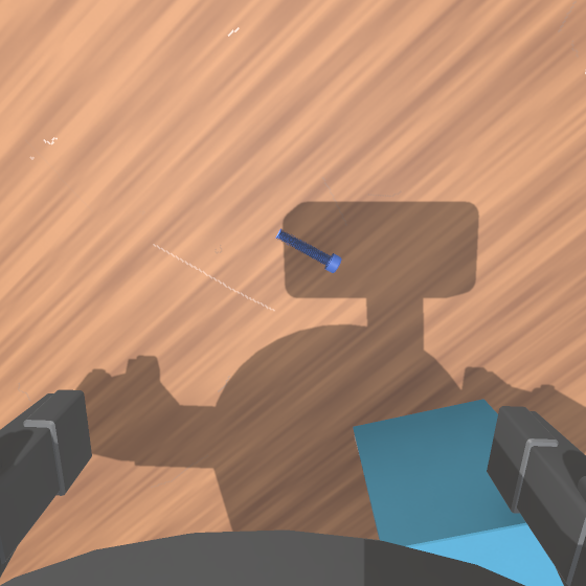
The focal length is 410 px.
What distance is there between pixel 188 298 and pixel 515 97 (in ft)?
0.415

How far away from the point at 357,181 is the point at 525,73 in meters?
0.061

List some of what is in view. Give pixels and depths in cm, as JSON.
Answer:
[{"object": "bolt", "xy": [311, 251], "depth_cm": 13.9}, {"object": "block", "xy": [448, 492], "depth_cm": 11.8}]

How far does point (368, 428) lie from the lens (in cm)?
15.6

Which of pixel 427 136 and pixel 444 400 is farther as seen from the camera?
pixel 444 400

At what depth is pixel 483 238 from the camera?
142 mm

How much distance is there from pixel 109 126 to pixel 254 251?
6.2 centimetres

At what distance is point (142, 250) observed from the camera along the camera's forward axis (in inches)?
5.67

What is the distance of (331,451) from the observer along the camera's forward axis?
0.163m

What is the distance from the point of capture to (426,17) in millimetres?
126

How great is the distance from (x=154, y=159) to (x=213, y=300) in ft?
0.168

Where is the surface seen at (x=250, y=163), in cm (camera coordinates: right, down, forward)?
(-1.4, -4.3, 13.7)

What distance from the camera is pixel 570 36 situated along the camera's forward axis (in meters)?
0.128

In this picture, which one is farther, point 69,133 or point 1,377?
point 1,377

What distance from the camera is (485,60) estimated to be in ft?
0.424

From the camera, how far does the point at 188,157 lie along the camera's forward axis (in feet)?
0.448

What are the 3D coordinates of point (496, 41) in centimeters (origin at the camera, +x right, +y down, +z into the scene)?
(6.3, -7.8, 12.8)

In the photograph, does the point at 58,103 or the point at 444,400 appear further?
the point at 444,400
